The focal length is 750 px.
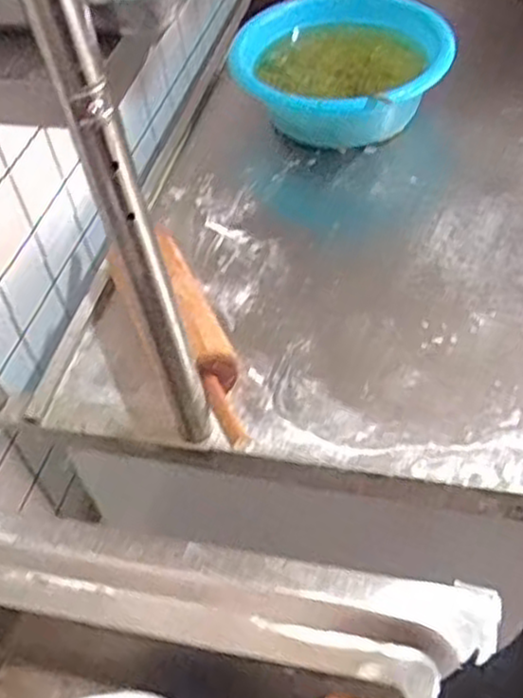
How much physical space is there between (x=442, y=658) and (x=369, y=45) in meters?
0.996

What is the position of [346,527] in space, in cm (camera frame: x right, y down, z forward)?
(9.6, 19.8, 87.1)

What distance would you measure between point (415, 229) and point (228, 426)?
42.3cm

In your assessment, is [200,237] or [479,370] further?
[200,237]

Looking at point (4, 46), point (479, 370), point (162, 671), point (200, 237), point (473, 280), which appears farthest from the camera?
point (200, 237)

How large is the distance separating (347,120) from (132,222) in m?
0.584

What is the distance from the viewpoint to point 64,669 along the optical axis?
789mm

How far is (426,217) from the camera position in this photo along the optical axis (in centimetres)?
104.7

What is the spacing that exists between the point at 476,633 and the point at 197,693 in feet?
1.048

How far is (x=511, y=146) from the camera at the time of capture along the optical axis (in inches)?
45.12

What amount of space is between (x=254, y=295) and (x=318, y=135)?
30.6 centimetres

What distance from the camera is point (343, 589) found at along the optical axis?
0.617m

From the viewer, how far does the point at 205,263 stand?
3.446ft

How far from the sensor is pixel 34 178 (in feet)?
3.253

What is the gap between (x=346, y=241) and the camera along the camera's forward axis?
104.6cm

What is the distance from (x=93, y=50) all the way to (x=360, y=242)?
0.607 m

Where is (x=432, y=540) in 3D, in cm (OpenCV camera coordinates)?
(18.8, 20.8, 84.8)

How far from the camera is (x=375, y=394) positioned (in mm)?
858

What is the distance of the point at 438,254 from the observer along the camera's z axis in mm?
1010

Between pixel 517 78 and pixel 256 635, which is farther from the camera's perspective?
pixel 517 78

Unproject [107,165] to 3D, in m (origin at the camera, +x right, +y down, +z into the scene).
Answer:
(-0.114, -0.136, 0.550)

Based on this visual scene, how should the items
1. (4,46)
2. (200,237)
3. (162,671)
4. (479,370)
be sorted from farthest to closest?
(200,237), (479,370), (162,671), (4,46)

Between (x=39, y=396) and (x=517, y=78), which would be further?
(x=517, y=78)
